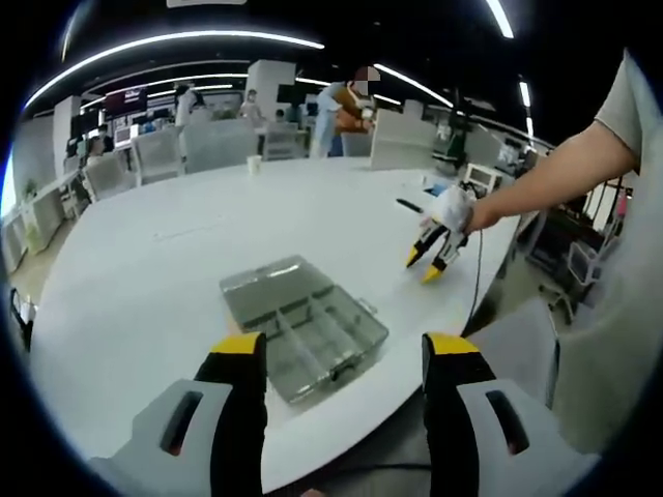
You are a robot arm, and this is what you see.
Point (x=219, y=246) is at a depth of 44.6cm.
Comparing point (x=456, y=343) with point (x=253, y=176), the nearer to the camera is point (x=456, y=343).
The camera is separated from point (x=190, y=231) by 47.8cm.
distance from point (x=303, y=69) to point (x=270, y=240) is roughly 516.0cm
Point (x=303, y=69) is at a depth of 382.8cm.
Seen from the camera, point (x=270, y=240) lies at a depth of 49.7cm.
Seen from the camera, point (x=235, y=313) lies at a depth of 28.0cm.
